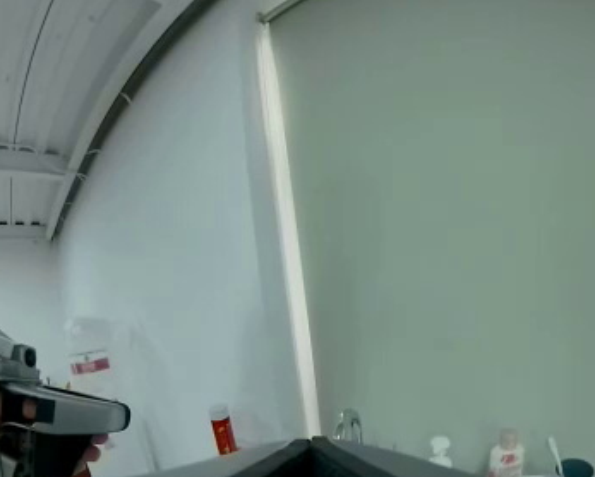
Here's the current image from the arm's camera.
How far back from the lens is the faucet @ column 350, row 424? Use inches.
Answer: Looks like 16.9 inches.
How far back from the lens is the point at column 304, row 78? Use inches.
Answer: Looks like 37.9 inches.
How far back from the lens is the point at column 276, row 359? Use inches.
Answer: Looks like 26.4 inches.
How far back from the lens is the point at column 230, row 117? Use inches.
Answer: Looks like 34.3 inches.
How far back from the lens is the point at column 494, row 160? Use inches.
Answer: Looks like 22.4 inches.
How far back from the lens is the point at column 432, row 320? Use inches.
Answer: Looks like 23.2 inches.
